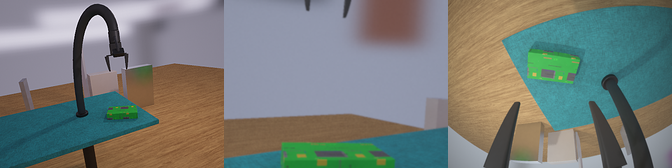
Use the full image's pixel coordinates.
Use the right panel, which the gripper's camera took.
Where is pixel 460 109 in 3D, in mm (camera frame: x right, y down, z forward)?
(-2215, 584, 1709)

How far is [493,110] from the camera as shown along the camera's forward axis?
66.29 inches

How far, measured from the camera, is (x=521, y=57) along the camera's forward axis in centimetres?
43.9

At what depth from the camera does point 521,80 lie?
1.32 m

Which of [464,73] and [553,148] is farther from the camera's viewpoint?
[553,148]

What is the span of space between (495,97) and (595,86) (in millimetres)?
1510

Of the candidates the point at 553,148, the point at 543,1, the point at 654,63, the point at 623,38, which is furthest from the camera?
the point at 553,148

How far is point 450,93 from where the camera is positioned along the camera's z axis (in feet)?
4.63

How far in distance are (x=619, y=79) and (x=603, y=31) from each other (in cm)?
27.9

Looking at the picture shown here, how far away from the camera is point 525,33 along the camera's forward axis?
14.94 inches

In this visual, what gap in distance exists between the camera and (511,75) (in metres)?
1.27

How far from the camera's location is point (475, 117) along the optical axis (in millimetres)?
1857

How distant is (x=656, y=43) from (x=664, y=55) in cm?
12.6

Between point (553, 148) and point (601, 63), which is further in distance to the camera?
point (553, 148)

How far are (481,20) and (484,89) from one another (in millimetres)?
994

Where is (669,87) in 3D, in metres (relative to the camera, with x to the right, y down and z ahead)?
(0.912, 0.027, 0.605)

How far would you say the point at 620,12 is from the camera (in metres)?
0.33
